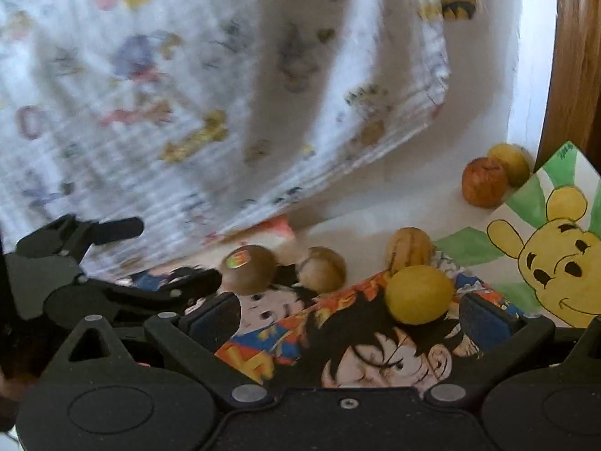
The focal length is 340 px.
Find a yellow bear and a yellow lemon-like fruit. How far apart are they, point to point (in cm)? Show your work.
Yellow bear: at (578, 278), depth ~ 32.1 cm
Yellow lemon-like fruit: at (419, 293), depth ~ 28.7 cm
Gap in the image plane ~ 20.2 cm
Depth gap = 32.1 - 28.7 = 3.4 cm
Distance = sqrt(gap in the image plane**2 + depth gap**2) = sqrt(20.2**2 + 3.4**2) = 20.5 cm
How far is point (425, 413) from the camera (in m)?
0.05
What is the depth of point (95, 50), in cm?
19.9
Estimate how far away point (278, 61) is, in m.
0.29
